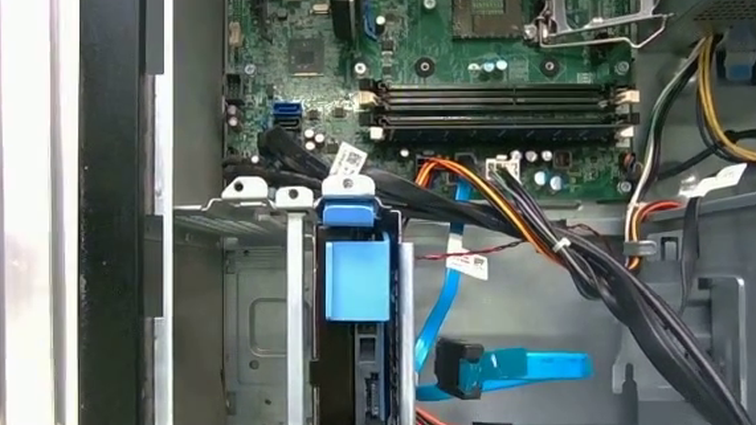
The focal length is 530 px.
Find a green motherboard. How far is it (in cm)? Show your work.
Position in the image: (448, 7)
Endpoints: (228, 68), (630, 68)
Size in the image = 630 - 228 = 402 px
Actual size ≈ 24.2 cm
Depth = focal length · actual size / size in the image = 530 · 24.2 / 402 = 31.9 cm
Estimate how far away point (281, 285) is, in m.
0.33
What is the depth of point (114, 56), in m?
0.16
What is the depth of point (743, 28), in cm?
29.5
